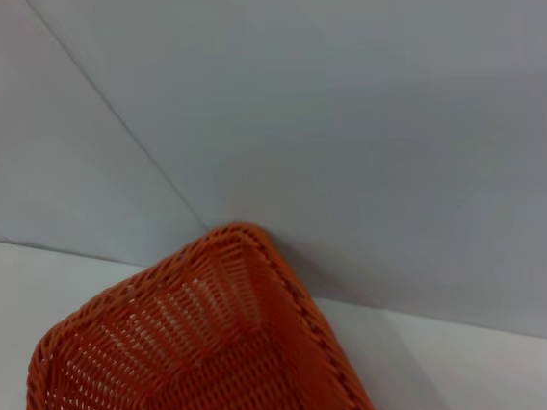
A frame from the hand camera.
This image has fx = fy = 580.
Input: Pixel <396, 8> is how far from the camera? Roughly is fine.
Output: 24 cm
Input: Find the distance between the orange basket at <197, 349> and the camera. Roughly is fine.
Output: 48 cm
Input: Please report the distance between the lens and pixel <386, 28>. Roughly is fine.
Output: 25 cm
Input: Could you estimate how far pixel <403, 124> is from the camera? Roughly is fine.
Output: 29 cm
Input: So which is further, pixel <130, 136> or pixel <294, 13>?
Output: Pixel <130, 136>
Input: Find the depth of pixel <53, 117>. Roughly is fine.
Output: 42 cm
